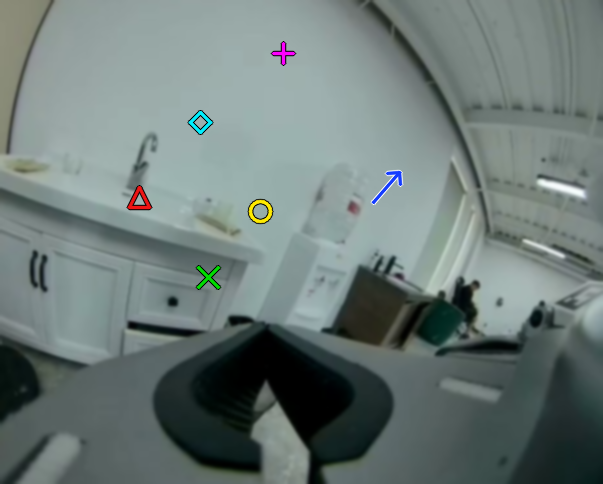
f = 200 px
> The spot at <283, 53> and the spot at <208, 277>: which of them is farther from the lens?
The spot at <283, 53>
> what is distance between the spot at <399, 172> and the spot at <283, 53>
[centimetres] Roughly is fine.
134 centimetres
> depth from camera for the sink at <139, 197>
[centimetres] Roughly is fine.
61 centimetres
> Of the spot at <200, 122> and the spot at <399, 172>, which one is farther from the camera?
The spot at <399, 172>
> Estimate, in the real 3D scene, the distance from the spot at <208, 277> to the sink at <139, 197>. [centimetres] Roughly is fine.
47 centimetres
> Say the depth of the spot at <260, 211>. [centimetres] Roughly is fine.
106 centimetres
